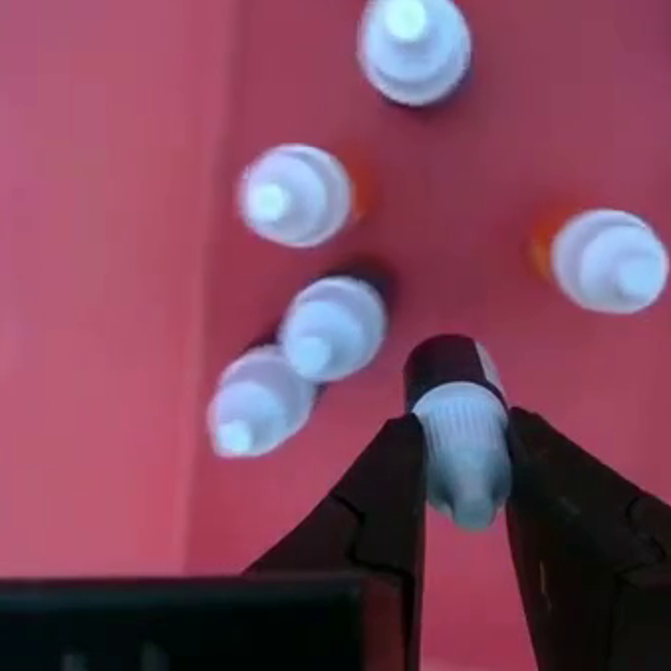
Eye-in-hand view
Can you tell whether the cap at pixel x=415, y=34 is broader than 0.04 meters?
nope
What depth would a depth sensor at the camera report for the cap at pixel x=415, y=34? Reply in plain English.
The cap at pixel x=415, y=34 appears at a camera distance of 0.094 meters.
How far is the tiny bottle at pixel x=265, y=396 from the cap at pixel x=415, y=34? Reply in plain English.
From the tiny bottle at pixel x=265, y=396 to the cap at pixel x=415, y=34 it is 0.066 meters.
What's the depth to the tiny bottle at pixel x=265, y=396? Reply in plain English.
The tiny bottle at pixel x=265, y=396 lies at roughly 0.117 meters from the camera.
